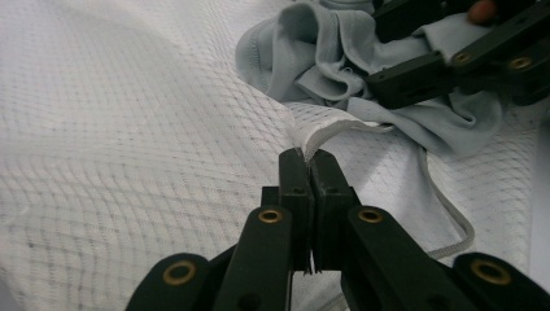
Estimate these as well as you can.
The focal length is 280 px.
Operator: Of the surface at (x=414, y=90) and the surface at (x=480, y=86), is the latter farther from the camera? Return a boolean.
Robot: false
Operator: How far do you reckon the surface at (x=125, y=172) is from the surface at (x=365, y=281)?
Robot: roughly 139mm
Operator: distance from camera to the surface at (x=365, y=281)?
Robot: roughly 65mm
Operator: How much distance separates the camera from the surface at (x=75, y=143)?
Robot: roughly 166mm
